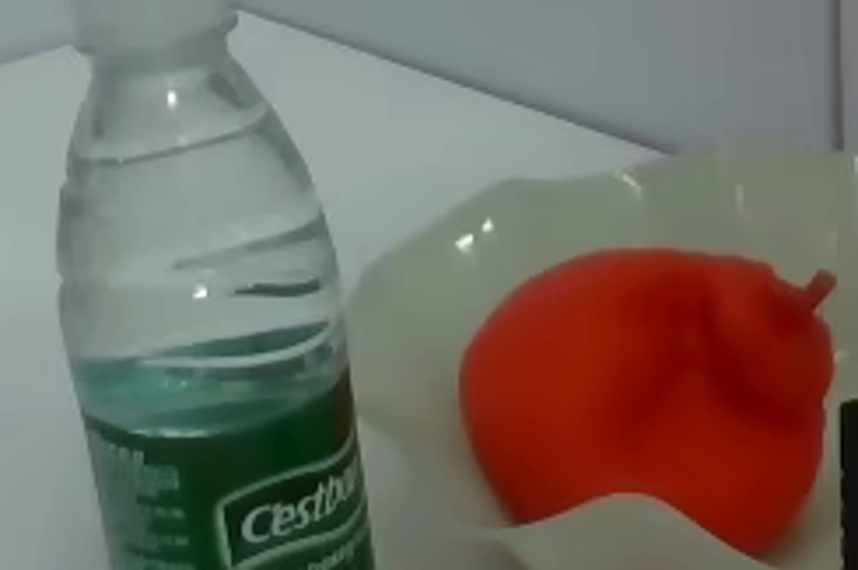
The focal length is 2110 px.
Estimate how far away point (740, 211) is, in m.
0.603
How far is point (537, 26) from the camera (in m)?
0.811
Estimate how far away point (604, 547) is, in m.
0.445
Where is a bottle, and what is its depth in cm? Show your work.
Pixel: (190, 246)
Edges: (70, 355), (345, 322)
Size in the image = √((345 − 70)² + (355 − 322)²) = 277 px
Physical size ≈ 5.8 cm
Depth = focal length × physical size / size in the image = 2110 × 5.8 / 277 = 44.2 cm
